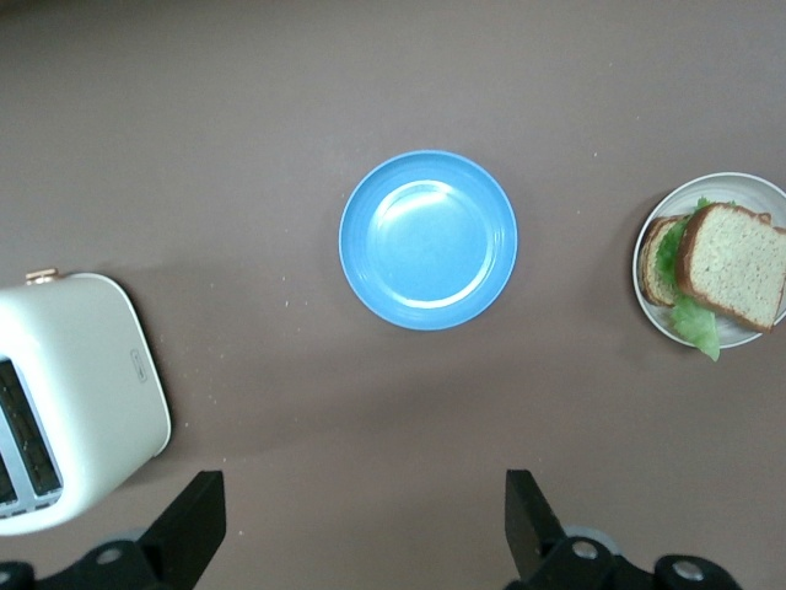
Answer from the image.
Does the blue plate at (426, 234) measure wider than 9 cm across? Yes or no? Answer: yes
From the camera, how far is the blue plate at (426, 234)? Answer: approximately 54.1 cm
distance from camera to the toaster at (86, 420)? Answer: approximately 43.4 cm
